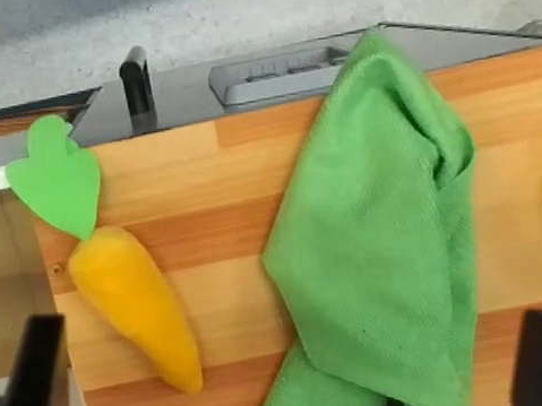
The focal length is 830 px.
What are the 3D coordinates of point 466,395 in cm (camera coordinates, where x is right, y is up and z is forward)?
(10.6, -10.6, 46.7)

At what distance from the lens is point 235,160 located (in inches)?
18.23

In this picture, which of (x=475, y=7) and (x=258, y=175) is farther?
(x=475, y=7)

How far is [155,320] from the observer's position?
0.439m

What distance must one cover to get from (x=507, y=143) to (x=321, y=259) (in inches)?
4.52

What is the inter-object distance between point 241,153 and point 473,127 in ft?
0.404

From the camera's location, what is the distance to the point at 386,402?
1.564 ft

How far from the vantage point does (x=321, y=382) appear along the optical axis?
47.1 centimetres

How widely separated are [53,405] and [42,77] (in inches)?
38.18

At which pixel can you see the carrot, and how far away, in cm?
(140, 304), 43.4 cm

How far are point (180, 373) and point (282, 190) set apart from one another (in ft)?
0.384

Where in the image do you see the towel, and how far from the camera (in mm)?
(384, 271), 454 mm

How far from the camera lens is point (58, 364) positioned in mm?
130

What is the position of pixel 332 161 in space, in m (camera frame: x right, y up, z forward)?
(0.031, 0.022, 0.450)

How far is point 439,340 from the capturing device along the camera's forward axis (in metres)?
0.456

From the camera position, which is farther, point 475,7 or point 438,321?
point 475,7

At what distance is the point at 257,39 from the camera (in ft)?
3.433

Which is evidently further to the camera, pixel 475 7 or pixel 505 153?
pixel 475 7

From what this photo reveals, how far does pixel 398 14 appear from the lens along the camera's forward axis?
105.0 centimetres
